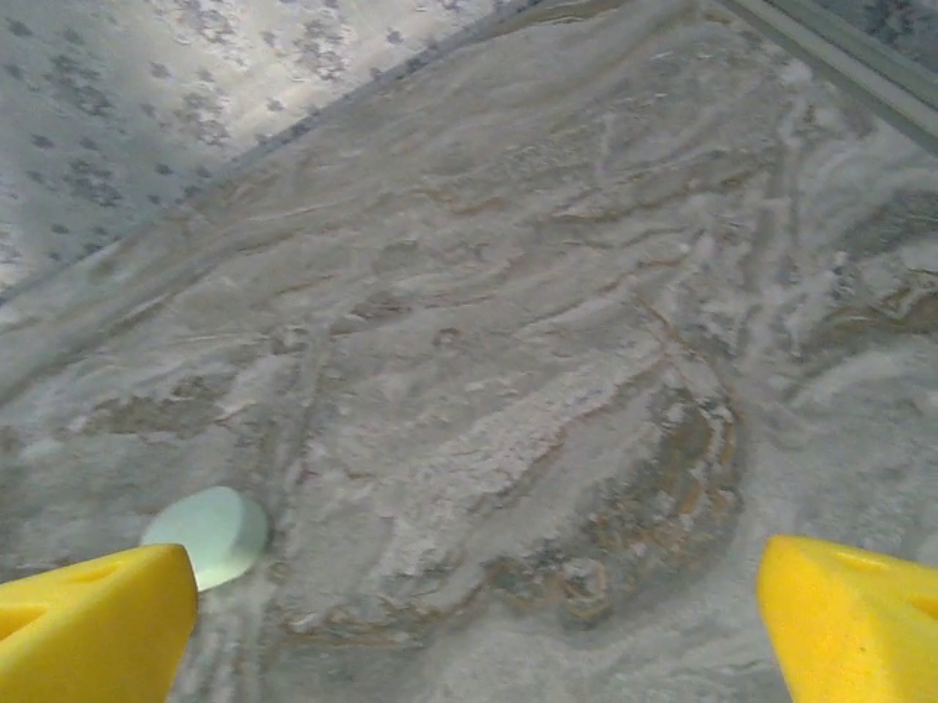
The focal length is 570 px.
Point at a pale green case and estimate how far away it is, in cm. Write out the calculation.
Pixel: (208, 535)
Edge pixels: (174, 503), (251, 565)
Size in pixels = √((251 − 174)² + (565 − 503)²) = 99 px
Actual size ≈ 4.8 cm
Depth = focal length × actual size ÷ size in pixels = 570 × 4.8 ÷ 99 = 27.6 cm
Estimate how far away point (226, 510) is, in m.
0.26
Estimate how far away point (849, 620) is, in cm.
7.3
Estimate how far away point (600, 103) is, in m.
0.35
